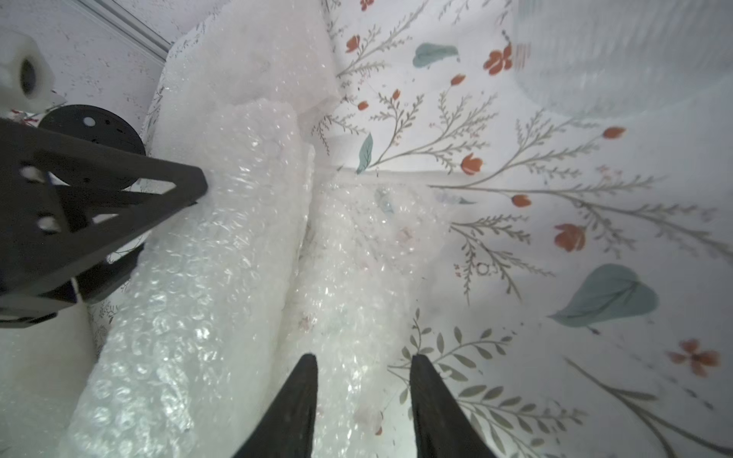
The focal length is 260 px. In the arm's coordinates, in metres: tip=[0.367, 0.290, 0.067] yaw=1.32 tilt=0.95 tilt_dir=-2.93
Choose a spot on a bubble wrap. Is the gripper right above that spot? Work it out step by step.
Bubble wrap: pixel (378, 228)
Spot straight below the gripper: (415, 358)
Offset right in the picture: about -0.020 m
Offset up in the picture: about 0.070 m
Picture right, in the arm's axes = (cos(yaw), sin(yaw)) = (cos(1.32), sin(1.32)) = (0.248, 0.969)
Picture up, in the arm's axes = (-sin(yaw), cos(yaw)) = (-0.969, 0.248)
Move = offset right * picture right + offset up * picture up = -0.020 * (0.248, 0.969) + 0.070 * (-0.969, 0.248) = (-0.073, -0.002) m
Goal = tip + move = (0.367, 0.290) + (-0.073, -0.002) = (0.294, 0.288) m
Length of the move = sqrt((-0.073)^2 + (-0.002)^2) = 0.073 m
Lined up (within 0.02 m)? 0.073 >= 0.02, so no
